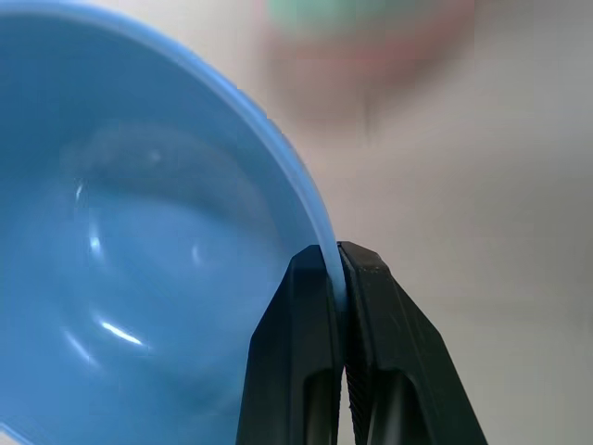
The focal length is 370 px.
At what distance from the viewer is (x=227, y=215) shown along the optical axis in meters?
0.119

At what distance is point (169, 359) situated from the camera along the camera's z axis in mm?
137

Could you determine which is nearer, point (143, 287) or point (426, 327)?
point (426, 327)

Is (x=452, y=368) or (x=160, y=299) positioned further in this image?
(x=160, y=299)

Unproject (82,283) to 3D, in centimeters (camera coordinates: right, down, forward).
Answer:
(-8.3, 2.3, 14.1)

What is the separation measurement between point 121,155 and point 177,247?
0.118 ft

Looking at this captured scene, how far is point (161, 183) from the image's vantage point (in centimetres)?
12.3

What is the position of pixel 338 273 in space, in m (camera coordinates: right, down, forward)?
(0.009, 0.010, 0.076)

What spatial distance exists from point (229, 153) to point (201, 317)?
62 mm

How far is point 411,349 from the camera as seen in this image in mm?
62

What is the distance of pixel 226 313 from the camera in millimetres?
128

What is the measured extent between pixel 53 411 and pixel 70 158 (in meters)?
0.092

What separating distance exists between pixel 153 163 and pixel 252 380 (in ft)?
0.279

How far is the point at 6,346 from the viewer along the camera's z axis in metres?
0.132

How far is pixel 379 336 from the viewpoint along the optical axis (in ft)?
0.206

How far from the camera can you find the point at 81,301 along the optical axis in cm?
14.2

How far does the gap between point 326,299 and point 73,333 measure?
0.120 metres

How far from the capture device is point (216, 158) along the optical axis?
11.0cm

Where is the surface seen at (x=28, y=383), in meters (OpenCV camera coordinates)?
(-0.098, 0.058, 0.132)

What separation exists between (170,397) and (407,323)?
0.106 metres
